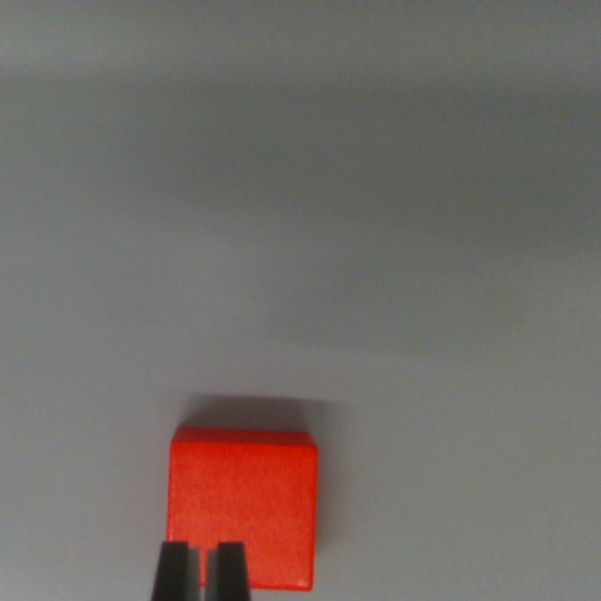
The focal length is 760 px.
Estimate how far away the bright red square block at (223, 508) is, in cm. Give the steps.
True size ~ 4.4 cm
Endpoints: (168, 507), (316, 512)
Size in pixels = sqrt((316 - 168)**2 + (512 - 507)**2) = 148 px
Distance from the camera = focal length * true size / size in pixels = 760 * 4.4 / 148 = 22.6 cm
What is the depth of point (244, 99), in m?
0.241
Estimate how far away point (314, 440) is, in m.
0.244
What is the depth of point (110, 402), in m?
0.245
